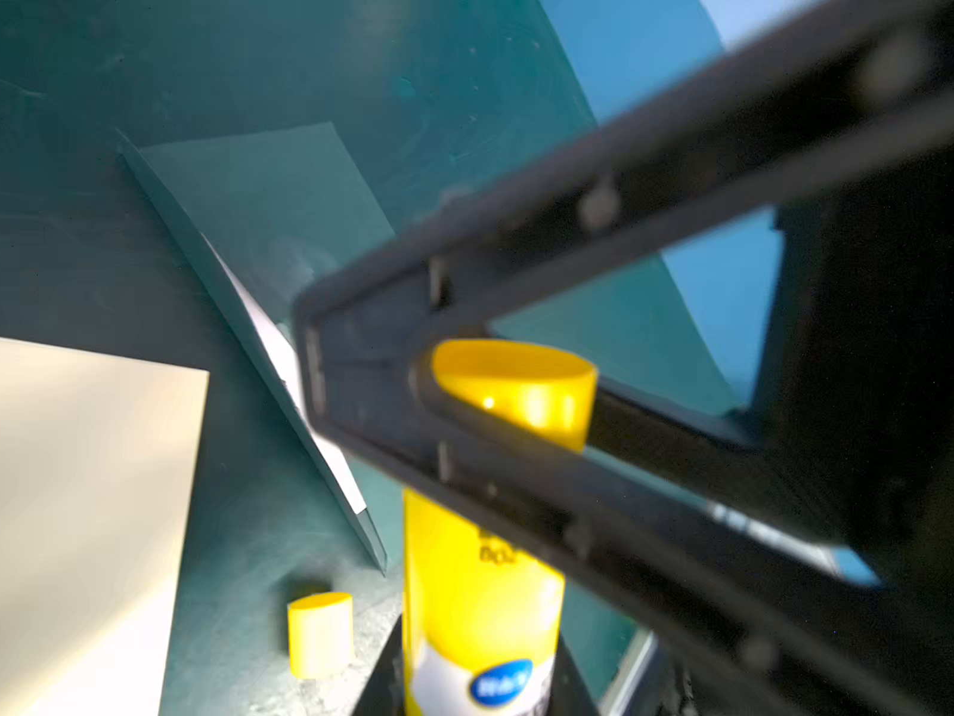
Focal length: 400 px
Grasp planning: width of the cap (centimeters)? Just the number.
2.6
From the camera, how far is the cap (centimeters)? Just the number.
16.6
